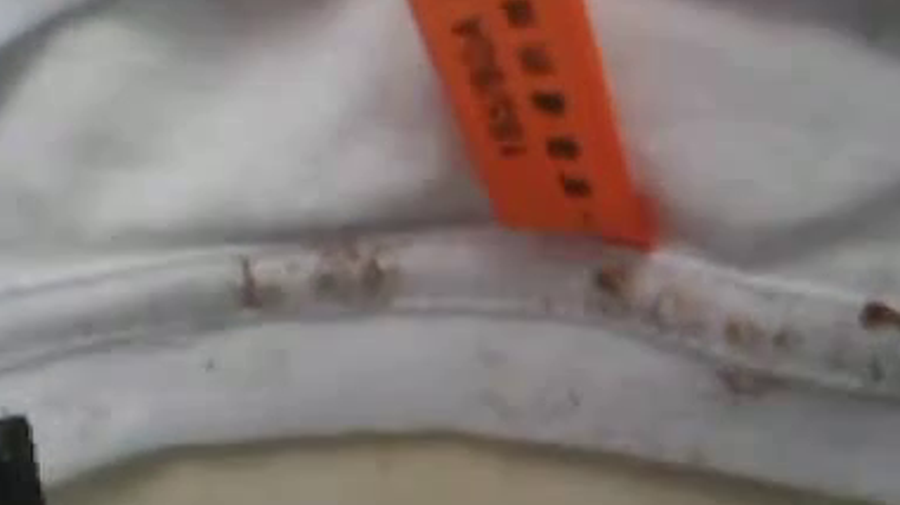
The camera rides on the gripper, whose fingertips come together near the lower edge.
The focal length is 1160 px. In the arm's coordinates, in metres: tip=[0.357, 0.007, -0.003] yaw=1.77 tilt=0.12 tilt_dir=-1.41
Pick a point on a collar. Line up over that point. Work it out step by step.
Collar: pixel (442, 352)
Going straight down, the gripper lands at: (512, 423)
Gap right in the picture ≈ -0.008 m
Gap up in the picture ≈ 0.009 m
Picture right, in the arm's axes = (cos(yaw), sin(yaw)) = (cos(1.77), sin(1.77)) = (-0.198, 0.980)
Picture up, in the arm's axes = (-sin(yaw), cos(yaw)) = (-0.980, -0.198)
Move = gap right × picture right + gap up × picture up = -0.008 × (-0.198, 0.980) + 0.009 × (-0.980, -0.198) = (-0.007, -0.010) m
New position = tip + move = (0.357, 0.007) + (-0.007, -0.010) = (0.350, -0.003) m
Length of the move = √((-0.007)² + (-0.010)²) = 0.012 m
Lined up to begin with (within 0.02 m)? 0.012 < 0.02, so yes
